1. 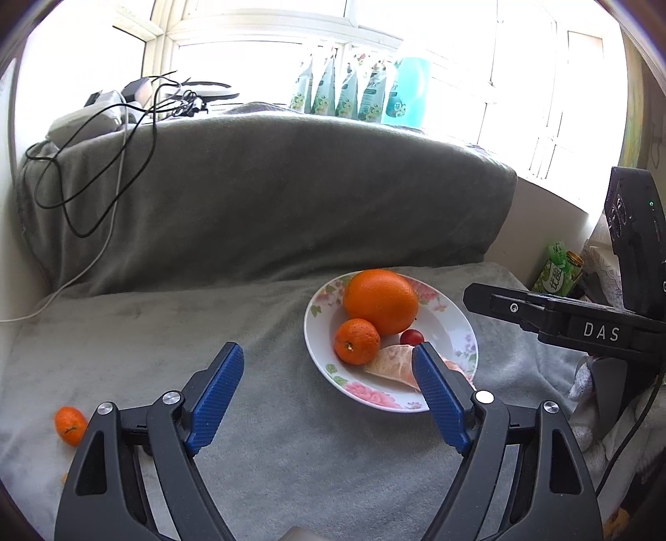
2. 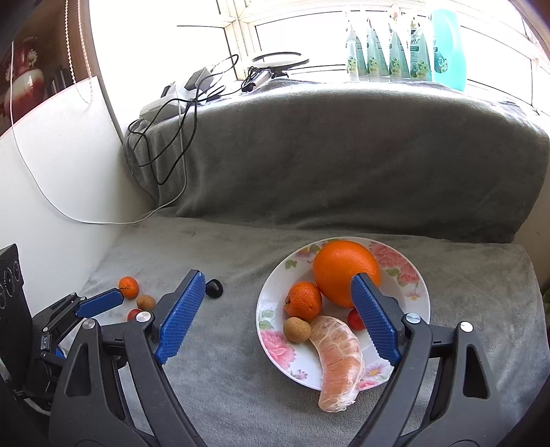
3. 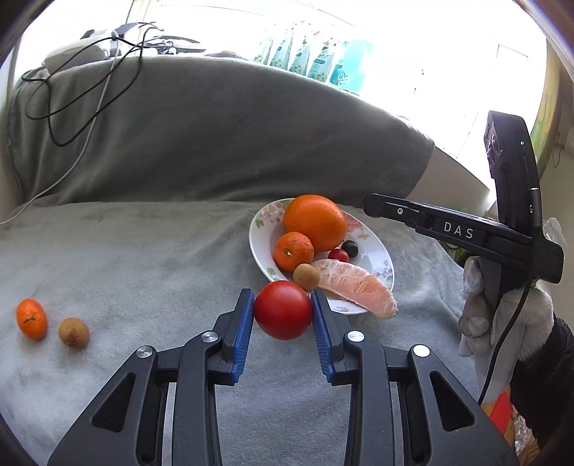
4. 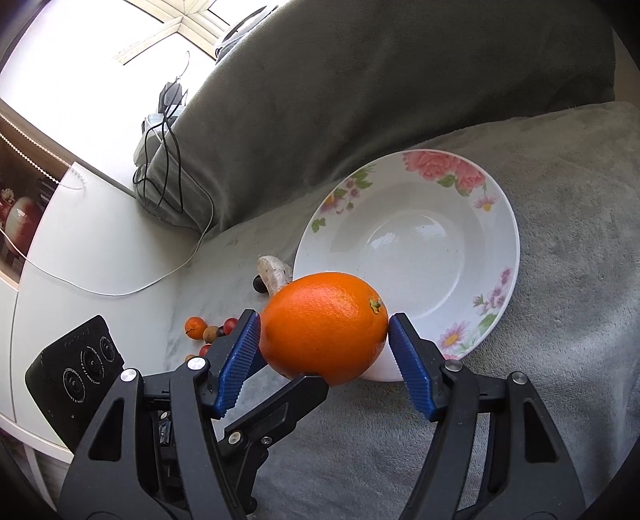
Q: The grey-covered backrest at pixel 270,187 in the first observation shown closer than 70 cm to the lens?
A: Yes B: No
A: A: Yes
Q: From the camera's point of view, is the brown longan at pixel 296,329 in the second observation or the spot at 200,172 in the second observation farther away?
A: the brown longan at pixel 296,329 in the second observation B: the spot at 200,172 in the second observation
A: B: the spot at 200,172 in the second observation
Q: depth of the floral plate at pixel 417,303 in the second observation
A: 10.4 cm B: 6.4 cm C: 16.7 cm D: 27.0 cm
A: C: 16.7 cm
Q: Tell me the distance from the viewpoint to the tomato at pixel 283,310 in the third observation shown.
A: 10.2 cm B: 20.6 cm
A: A: 10.2 cm
